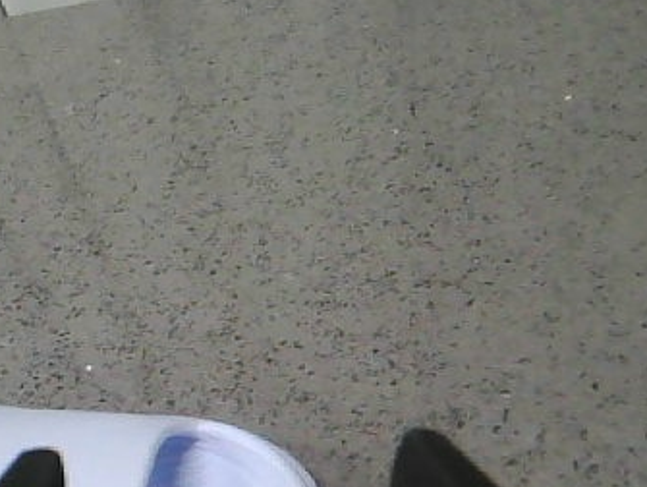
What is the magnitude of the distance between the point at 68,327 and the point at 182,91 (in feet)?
0.558

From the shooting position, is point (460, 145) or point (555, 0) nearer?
point (460, 145)

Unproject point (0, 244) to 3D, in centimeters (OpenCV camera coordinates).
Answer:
(-14.6, 0.0, 41.8)

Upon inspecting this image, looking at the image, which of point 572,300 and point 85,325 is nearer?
point 572,300

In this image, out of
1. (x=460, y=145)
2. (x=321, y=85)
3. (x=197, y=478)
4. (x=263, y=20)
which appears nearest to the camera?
(x=197, y=478)

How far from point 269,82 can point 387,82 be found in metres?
0.063

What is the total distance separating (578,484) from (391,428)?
2.25 inches

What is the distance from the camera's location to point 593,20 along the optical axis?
1.513 ft

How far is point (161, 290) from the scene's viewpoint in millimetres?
371

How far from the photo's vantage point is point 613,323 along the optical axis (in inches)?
12.44

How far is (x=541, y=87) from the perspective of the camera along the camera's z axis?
16.82 inches

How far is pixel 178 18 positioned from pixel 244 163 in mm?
169

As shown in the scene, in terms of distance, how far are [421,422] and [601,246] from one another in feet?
0.316

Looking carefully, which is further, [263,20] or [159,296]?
[263,20]

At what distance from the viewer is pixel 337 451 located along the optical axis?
0.298m

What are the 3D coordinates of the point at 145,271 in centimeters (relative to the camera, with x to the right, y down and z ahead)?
(-7.3, 1.2, 38.3)

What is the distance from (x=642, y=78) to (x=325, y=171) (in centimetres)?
13.8

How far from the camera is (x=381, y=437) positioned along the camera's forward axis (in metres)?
0.299

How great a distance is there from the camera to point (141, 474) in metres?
0.256

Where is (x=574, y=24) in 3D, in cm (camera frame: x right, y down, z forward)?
(11.7, -10.3, 46.1)

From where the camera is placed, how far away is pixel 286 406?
1.035 ft

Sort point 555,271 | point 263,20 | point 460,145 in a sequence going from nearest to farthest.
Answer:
1. point 555,271
2. point 460,145
3. point 263,20

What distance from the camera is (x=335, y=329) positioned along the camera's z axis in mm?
338
